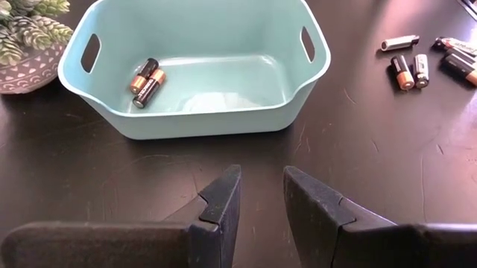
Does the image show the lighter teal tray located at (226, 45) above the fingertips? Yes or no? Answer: Yes.
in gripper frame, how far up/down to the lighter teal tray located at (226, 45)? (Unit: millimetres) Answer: It's 59 mm up in the gripper's frame.
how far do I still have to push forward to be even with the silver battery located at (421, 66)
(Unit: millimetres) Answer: 199 mm.
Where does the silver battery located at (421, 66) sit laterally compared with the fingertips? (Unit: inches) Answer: Best guess: 8.0 in to the right.
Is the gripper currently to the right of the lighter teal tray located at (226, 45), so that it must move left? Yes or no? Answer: yes
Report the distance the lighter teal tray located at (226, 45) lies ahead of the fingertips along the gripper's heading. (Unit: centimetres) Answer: 20.3 cm more.
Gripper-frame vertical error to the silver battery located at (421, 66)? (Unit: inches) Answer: Shift 1.4 in up.
